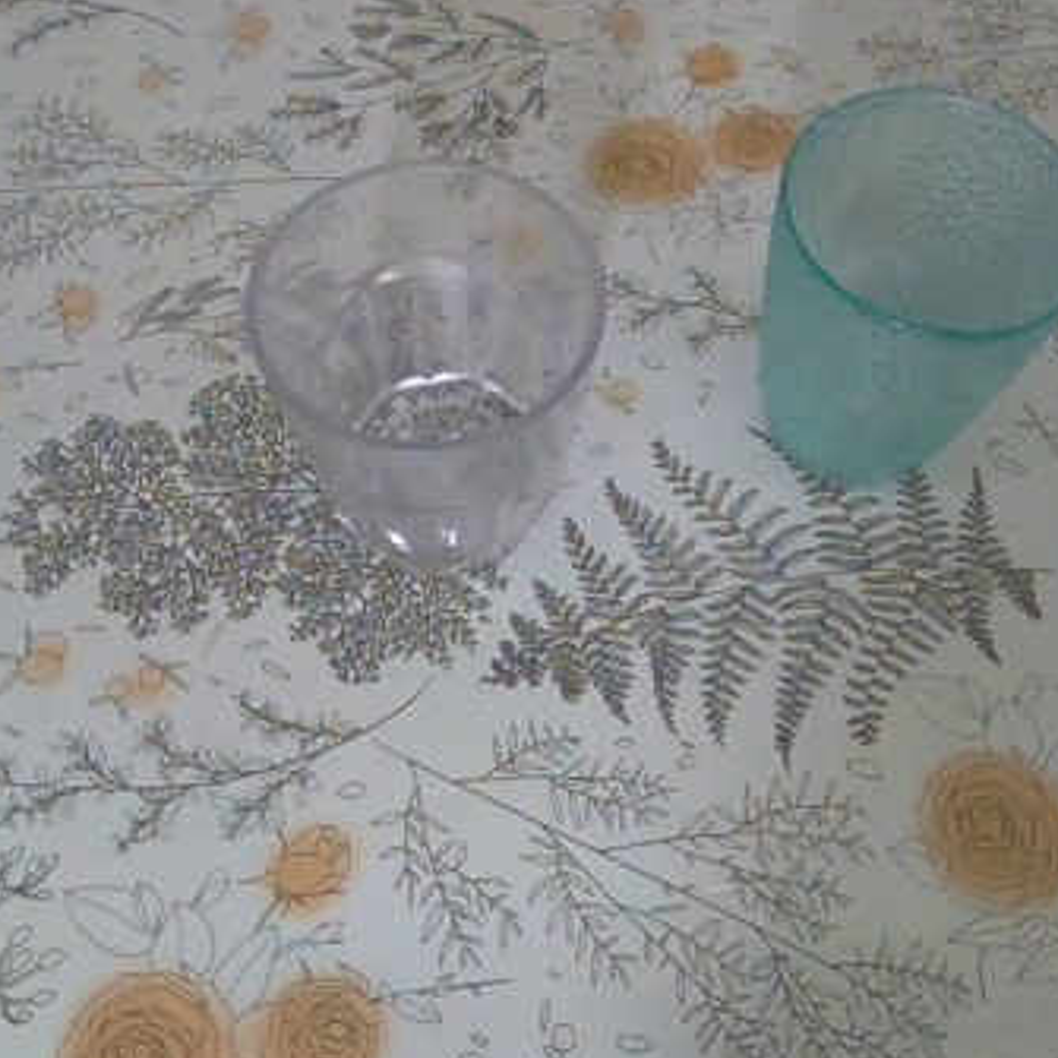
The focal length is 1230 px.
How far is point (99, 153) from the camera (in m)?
0.424
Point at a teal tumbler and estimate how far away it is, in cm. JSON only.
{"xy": [939, 241], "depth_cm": 34.7}
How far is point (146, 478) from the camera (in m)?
0.361
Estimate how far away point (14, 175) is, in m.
0.419
